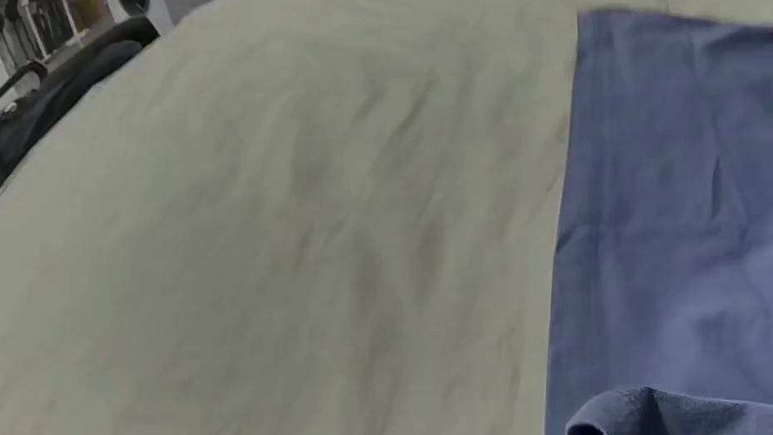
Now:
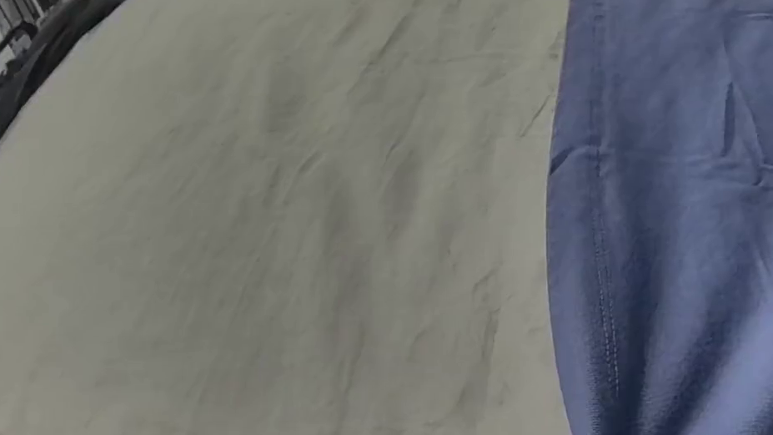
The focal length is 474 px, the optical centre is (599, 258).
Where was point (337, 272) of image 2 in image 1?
[369, 326]
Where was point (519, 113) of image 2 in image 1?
[531, 188]
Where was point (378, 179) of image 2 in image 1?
[405, 245]
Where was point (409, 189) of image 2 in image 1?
[434, 254]
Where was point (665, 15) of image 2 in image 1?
[657, 98]
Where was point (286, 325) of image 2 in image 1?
[320, 372]
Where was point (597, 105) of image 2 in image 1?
[600, 181]
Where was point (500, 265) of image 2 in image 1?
[520, 322]
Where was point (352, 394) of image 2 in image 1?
[385, 434]
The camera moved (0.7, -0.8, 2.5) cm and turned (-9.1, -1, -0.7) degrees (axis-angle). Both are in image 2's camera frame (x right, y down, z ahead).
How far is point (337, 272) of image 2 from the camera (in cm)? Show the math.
Same point in image 1: (369, 326)
Lens distortion: too large to triangulate
Depth by eye ≈ 17.5 cm
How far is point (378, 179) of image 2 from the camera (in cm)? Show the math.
Same point in image 1: (405, 245)
Lens distortion: too large to triangulate
Depth by eye ≈ 19.9 cm
